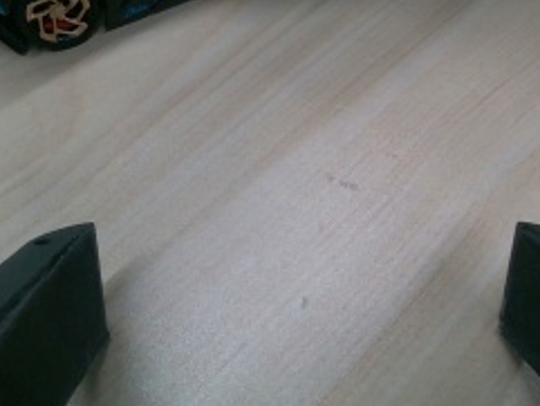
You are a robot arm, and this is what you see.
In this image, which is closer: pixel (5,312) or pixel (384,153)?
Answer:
pixel (5,312)
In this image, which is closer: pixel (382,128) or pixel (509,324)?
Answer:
pixel (509,324)
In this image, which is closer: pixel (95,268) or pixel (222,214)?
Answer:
pixel (95,268)
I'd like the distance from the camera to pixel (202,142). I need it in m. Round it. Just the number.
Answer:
0.12
